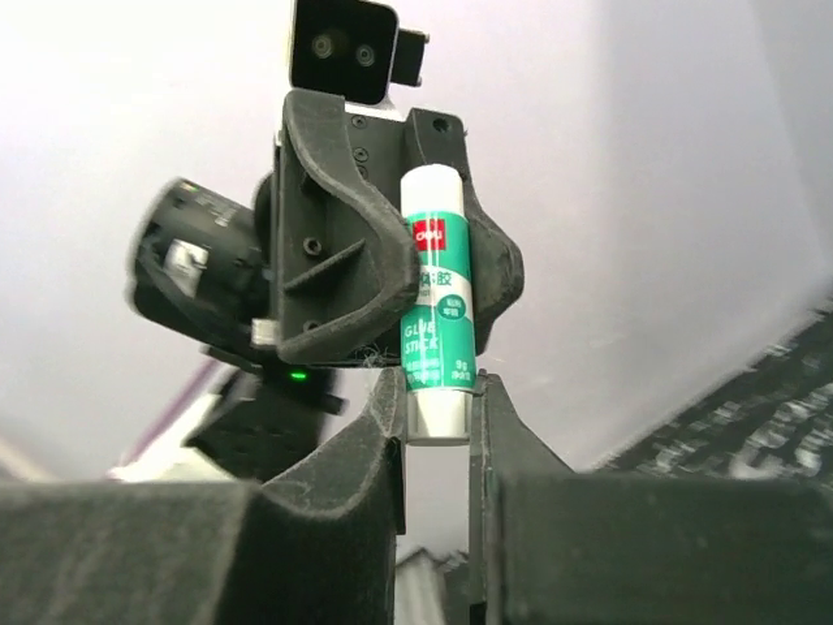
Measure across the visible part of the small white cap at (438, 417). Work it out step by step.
Actual size ≈ 1.3 cm
Edges: (438, 445), (440, 388)
Size in pixels = √((440 - 438)² + (445 - 388)²) = 57 px
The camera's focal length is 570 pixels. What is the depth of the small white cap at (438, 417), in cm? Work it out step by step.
Depth = focal length × actual size / size in pixels = 570 × 1.3 / 57 = 13.0 cm
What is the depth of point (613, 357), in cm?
79.7
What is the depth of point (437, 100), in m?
0.625
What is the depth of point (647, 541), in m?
0.031
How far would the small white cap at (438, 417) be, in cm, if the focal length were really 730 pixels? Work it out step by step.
Depth = focal length × actual size / size in pixels = 730 × 1.3 / 57 = 16.6 cm
